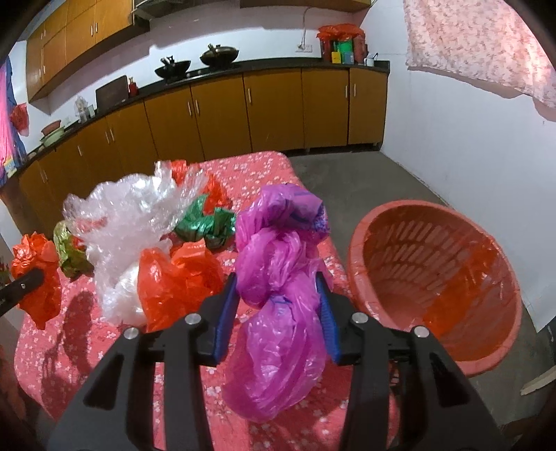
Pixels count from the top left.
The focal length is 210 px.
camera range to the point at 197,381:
4.8 centimetres
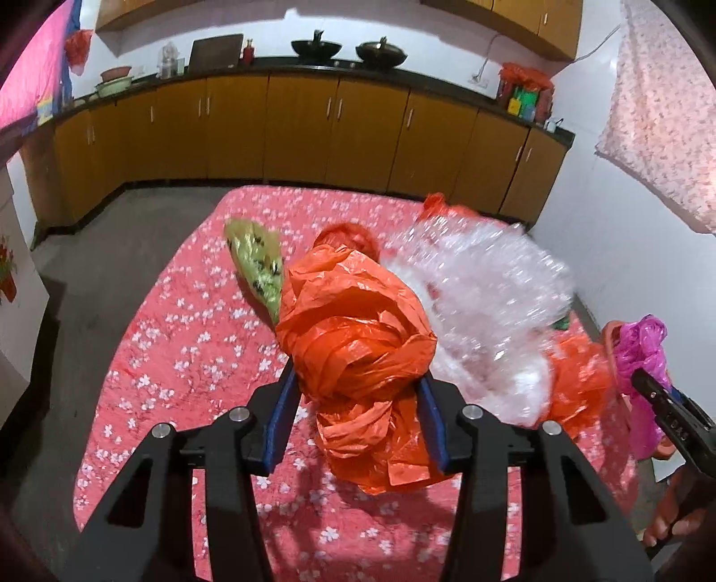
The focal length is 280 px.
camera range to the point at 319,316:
10.1 centimetres
